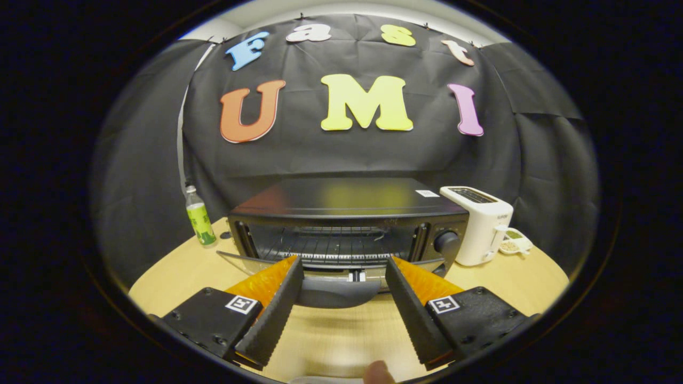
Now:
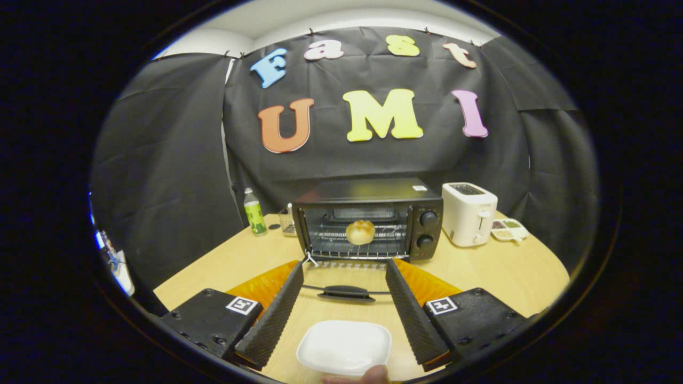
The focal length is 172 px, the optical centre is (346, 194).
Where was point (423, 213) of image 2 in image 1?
[441, 234]
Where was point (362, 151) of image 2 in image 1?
[338, 143]
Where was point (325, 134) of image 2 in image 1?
[294, 121]
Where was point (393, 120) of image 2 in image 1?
[379, 109]
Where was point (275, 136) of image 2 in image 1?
[234, 123]
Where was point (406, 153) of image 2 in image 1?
[391, 148]
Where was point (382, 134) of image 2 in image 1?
[364, 124]
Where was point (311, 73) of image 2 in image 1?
[289, 54]
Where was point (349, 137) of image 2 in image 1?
[323, 126]
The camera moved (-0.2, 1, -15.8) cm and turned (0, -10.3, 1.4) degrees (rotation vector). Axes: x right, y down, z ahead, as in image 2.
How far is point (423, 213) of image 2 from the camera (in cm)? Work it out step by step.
Same point in image 1: (441, 234)
Lens distortion: too large to triangulate
Depth: about 32.0 cm
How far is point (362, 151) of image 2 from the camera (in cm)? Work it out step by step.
Same point in image 1: (338, 143)
Lens distortion: too large to triangulate
Depth: about 73.9 cm
